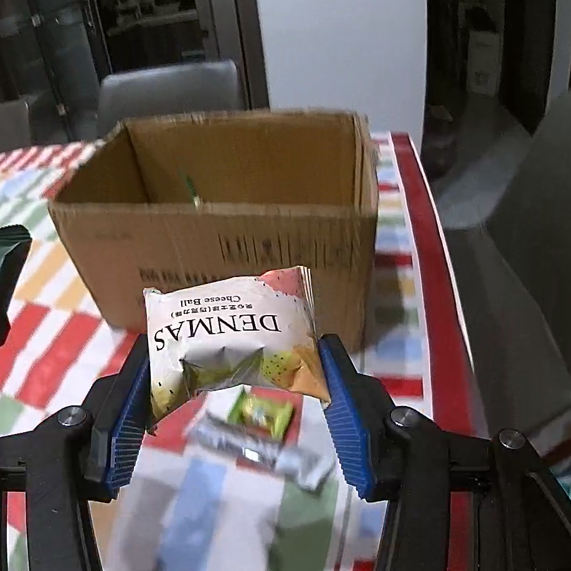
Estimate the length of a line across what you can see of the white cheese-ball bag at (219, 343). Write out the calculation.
Real size ≈ 4.6 cm
Edge pixels: (149, 351), (315, 333)
Apparent size = sqrt((315 - 149)^2 + (351 - 333)^2) = 167 px
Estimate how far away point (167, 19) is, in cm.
300.1
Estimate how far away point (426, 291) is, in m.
0.33
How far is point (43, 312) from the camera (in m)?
0.38
